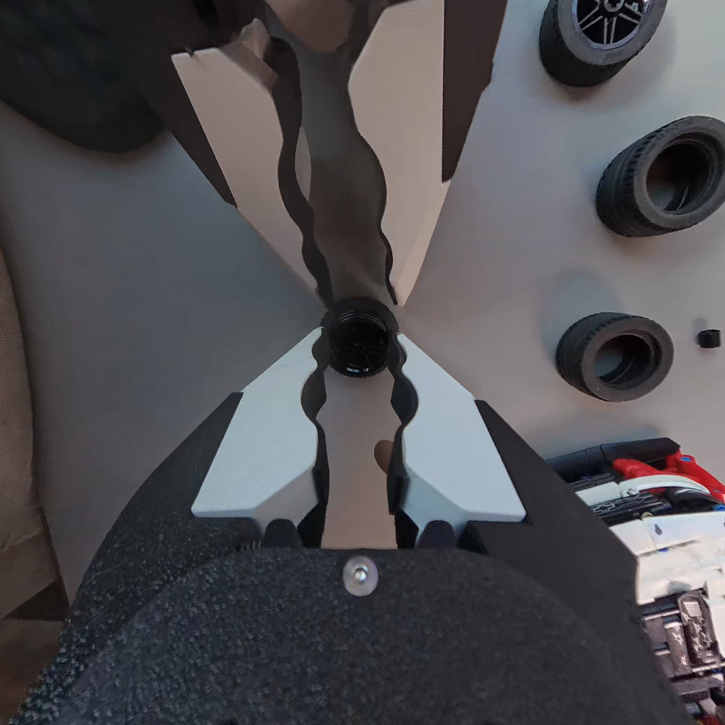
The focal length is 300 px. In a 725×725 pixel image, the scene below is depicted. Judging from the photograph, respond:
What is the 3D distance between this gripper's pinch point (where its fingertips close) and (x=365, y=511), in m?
0.12

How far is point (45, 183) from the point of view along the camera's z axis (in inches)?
6.26

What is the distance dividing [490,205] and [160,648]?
185mm

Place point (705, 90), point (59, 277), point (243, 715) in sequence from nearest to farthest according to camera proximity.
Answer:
point (243, 715)
point (705, 90)
point (59, 277)

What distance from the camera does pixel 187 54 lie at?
80 mm

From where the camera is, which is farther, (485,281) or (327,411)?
(327,411)

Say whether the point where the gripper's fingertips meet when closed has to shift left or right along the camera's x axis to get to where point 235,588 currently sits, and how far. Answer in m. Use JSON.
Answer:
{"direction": "left", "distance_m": 0.020}

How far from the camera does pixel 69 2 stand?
0.410ft

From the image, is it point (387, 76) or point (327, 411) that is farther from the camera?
point (327, 411)

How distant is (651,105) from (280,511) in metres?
0.22

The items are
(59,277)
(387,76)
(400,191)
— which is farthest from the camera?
(59,277)

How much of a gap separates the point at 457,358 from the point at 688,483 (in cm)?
12.6

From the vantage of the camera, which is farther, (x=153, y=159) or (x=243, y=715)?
(x=153, y=159)

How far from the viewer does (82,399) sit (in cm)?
18.8

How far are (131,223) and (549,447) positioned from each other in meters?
0.27

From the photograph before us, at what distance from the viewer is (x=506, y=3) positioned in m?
0.07

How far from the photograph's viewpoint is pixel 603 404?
0.17 metres

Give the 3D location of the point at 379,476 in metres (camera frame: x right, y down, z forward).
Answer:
(0.011, 0.071, 0.191)

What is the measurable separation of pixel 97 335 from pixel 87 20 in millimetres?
142

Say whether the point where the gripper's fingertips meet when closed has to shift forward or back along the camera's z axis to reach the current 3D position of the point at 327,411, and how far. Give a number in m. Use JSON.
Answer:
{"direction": "forward", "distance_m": 0.030}

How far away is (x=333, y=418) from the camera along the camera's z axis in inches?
7.22

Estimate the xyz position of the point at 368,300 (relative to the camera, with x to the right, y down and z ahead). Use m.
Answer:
(0.003, -0.032, 0.157)

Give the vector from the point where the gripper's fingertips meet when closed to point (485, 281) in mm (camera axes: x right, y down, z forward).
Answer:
(65, -28, 8)

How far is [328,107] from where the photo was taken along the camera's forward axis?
0.477 ft

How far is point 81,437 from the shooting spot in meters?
0.19

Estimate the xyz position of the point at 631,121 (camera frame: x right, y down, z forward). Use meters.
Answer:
(0.124, -0.111, 0.140)

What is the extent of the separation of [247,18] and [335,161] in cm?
7.3
